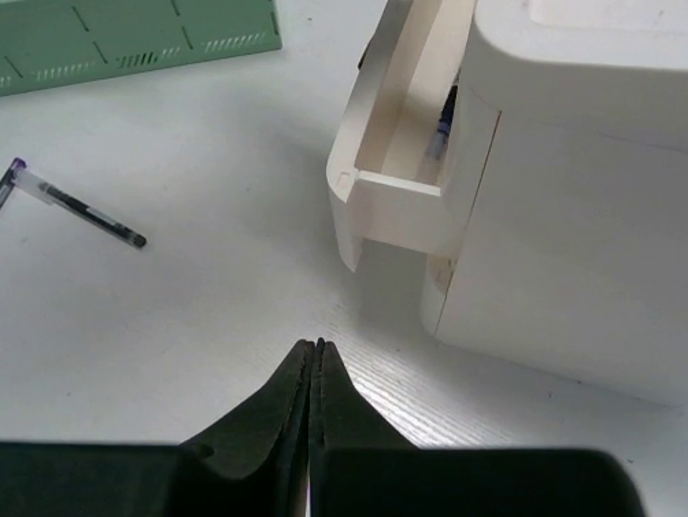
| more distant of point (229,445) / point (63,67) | point (63,67) |
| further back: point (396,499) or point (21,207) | point (21,207) |
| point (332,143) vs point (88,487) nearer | point (88,487) |
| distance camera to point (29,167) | 0.473 metres |
